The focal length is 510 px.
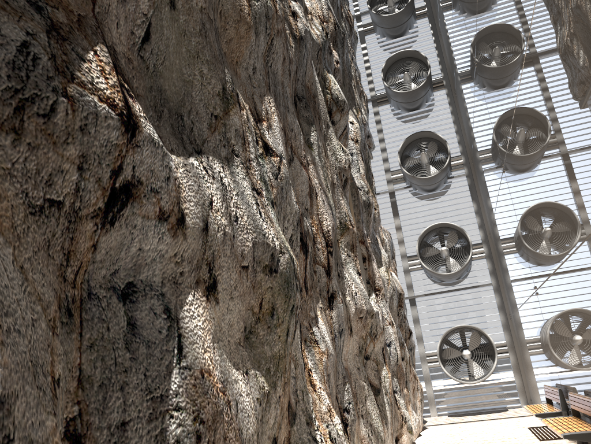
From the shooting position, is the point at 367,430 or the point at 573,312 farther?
the point at 573,312

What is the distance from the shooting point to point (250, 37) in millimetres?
4855

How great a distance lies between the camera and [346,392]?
19.3 feet

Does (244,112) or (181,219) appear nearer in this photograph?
(181,219)

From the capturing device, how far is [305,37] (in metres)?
7.09

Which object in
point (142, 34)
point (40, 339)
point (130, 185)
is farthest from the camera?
point (142, 34)

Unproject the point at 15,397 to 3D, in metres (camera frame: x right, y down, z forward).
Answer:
(-0.74, 0.46, 1.36)

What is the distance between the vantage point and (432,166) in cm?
1617

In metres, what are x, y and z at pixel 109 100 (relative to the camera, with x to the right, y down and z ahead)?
(-0.81, -0.53, 2.22)

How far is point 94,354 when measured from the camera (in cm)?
211

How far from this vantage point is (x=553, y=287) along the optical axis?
26.2 ft

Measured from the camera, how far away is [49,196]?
1.91 meters

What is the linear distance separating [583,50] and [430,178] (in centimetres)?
1149

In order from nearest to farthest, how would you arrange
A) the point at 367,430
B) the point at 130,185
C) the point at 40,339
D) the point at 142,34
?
the point at 40,339 < the point at 130,185 < the point at 142,34 < the point at 367,430

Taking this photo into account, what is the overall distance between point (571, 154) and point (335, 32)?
723 centimetres

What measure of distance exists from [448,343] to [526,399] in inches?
101

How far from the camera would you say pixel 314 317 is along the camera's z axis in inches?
203

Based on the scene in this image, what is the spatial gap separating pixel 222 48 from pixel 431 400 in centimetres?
1395

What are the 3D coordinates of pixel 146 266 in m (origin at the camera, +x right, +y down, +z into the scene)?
(-0.74, 0.22, 2.54)

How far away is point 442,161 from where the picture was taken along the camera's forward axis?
16.9 meters

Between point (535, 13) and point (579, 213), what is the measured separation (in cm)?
229

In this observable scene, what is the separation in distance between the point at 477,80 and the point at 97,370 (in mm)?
11190

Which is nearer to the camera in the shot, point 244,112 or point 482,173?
point 244,112
